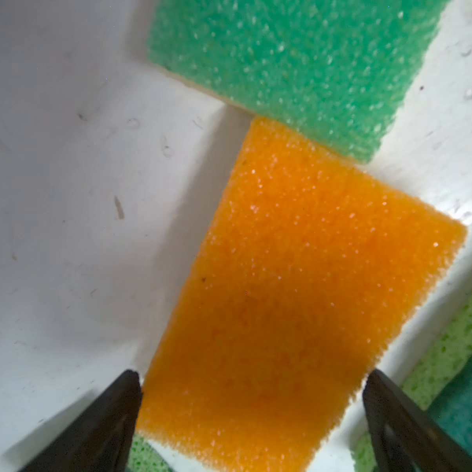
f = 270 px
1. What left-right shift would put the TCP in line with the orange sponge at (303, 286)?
Right 1.8 cm
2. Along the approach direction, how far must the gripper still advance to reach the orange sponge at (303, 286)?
0.5 cm
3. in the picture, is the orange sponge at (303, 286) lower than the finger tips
No
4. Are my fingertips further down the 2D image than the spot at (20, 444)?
No
